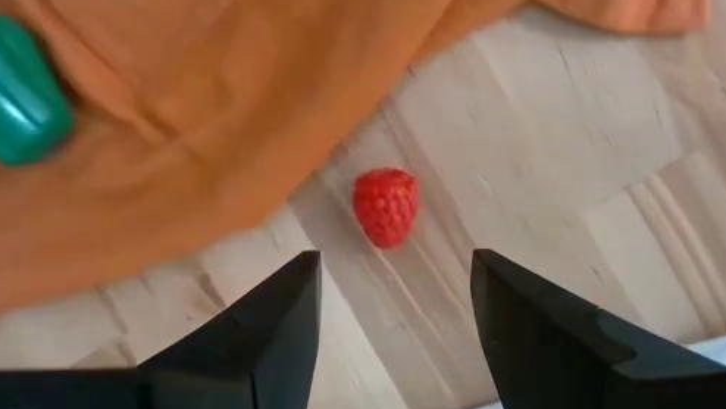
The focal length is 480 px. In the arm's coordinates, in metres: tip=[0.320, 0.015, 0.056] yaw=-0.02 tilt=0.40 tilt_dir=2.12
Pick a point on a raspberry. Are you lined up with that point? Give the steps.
Raspberry: pixel (384, 205)
Spot straight below the gripper: (427, 234)
Gap right in the picture ≈ -0.012 m
Gap up in the picture ≈ 0.012 m
Picture right, in the arm's axes = (cos(yaw), sin(yaw)) = (cos(-0.02), sin(-0.02)) = (1.000, -0.020)
Picture up, in the arm's axes = (-sin(yaw), cos(yaw)) = (0.020, 1.000)
Move = gap right × picture right + gap up × picture up = -0.012 × (1.000, -0.020) + 0.012 × (0.020, 1.000) = (-0.012, 0.012) m
New position = tip + move = (0.320, 0.015) + (-0.012, 0.012) = (0.308, 0.027) m
Distance to move = √((-0.012)² + 0.012²) = 0.017 m
Lined up (within 0.02 m)? 0.017 < 0.02, so yes
